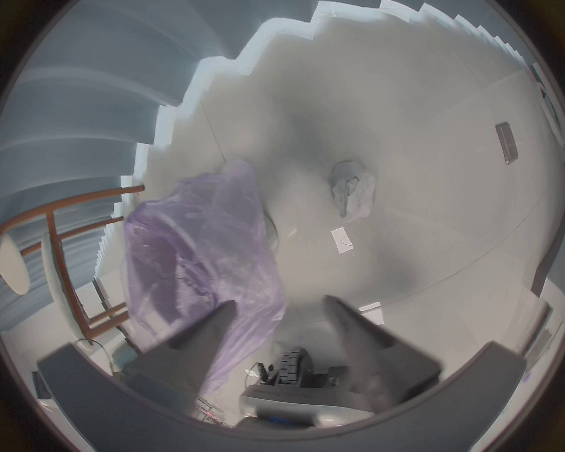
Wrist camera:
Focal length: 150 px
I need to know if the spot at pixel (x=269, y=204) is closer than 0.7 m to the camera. Yes
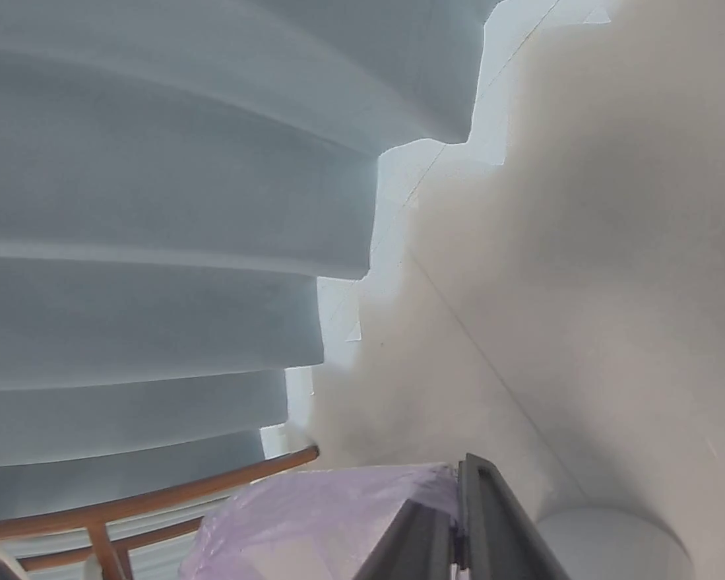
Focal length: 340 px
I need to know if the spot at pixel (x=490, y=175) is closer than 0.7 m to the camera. Yes
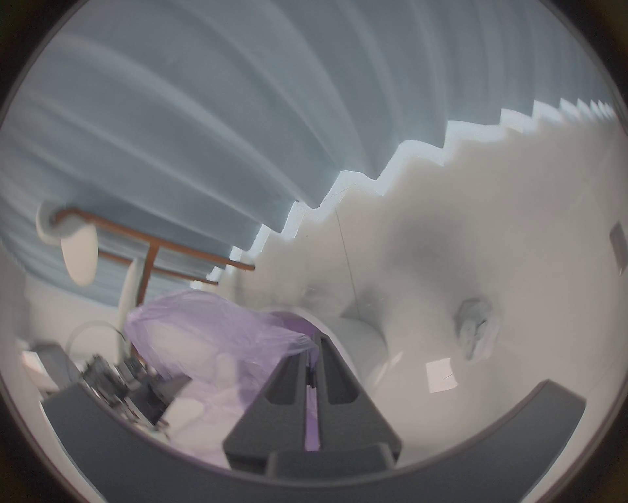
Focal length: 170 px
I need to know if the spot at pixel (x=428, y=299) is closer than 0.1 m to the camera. No
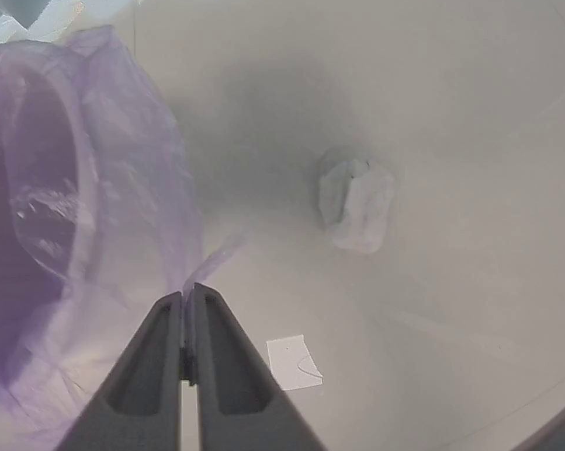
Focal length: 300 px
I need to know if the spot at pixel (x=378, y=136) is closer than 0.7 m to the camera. Yes
